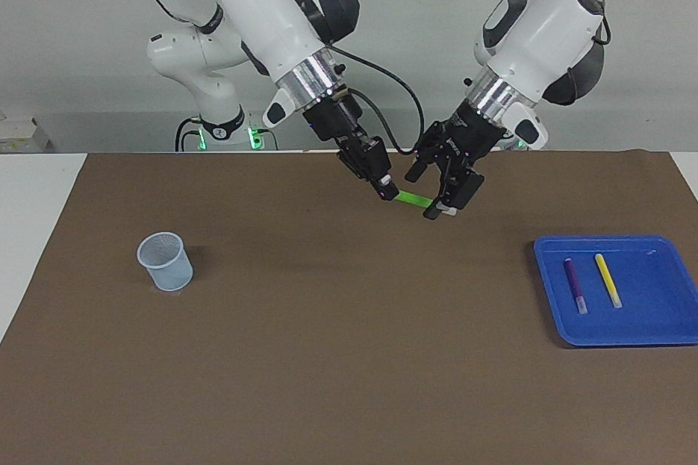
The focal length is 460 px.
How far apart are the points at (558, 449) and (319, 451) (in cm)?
42.3
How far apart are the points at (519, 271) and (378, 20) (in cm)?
105.9
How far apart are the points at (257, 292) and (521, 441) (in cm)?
59.7
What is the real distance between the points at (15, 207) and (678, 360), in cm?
152.3
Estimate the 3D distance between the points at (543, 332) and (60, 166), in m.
1.246
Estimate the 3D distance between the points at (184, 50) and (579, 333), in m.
1.085
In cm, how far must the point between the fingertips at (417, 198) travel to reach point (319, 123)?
19.7
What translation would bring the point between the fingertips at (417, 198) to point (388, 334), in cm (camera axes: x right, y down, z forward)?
-3.6, 26.1, 21.7
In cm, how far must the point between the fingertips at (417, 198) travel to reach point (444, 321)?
34.5
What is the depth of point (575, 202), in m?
1.149
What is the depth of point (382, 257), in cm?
105.0
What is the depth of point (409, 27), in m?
1.623
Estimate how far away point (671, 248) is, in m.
1.056
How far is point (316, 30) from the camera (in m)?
0.663
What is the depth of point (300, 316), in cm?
96.3
